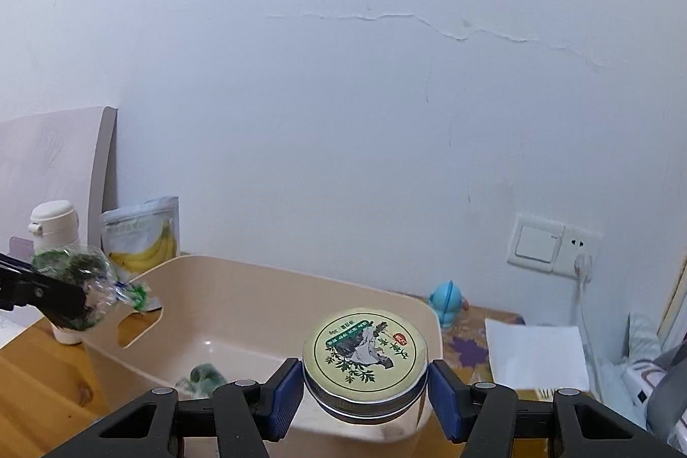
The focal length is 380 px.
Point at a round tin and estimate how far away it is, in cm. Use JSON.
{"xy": [365, 357], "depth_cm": 13.8}
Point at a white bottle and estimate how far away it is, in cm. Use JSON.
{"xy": [54, 222], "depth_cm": 32.1}
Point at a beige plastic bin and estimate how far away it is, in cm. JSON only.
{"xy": [238, 316], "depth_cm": 42.9}
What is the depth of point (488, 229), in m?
0.608
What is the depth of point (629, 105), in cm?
48.2
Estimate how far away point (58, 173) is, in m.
0.585
